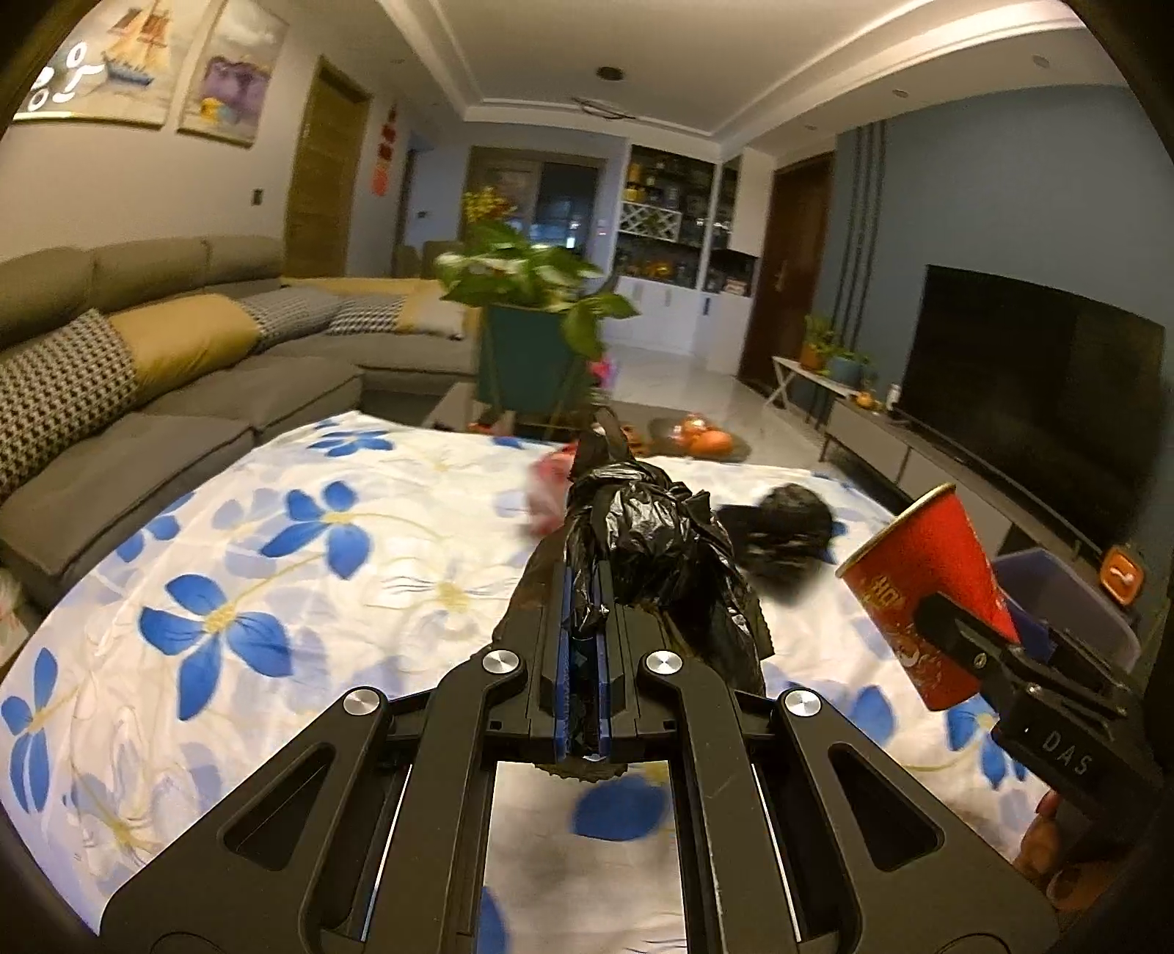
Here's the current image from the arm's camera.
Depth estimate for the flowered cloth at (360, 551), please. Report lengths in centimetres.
About 25.5 centimetres.
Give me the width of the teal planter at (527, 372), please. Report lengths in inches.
About 6.0 inches.
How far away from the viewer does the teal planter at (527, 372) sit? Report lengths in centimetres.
About 60.4 centimetres.
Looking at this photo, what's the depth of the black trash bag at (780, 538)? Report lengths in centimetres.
About 29.6 centimetres.
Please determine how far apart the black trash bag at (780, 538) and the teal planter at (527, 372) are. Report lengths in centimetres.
About 41.8 centimetres.
